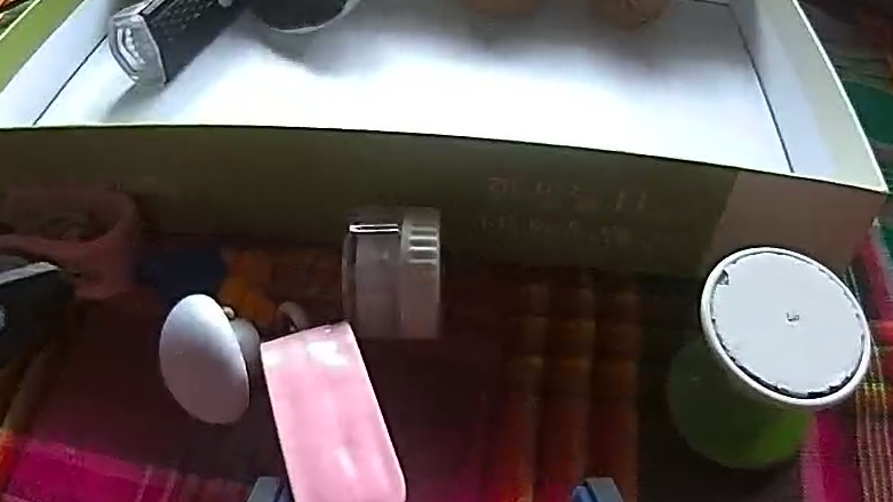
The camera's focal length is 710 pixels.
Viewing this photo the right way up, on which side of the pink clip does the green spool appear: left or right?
right
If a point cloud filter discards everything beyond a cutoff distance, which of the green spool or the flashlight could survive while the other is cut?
the green spool
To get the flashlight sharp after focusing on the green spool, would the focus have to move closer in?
no
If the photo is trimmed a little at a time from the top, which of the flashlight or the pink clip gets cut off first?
the flashlight
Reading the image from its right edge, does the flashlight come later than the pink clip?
yes
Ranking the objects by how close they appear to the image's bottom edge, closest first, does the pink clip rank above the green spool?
yes
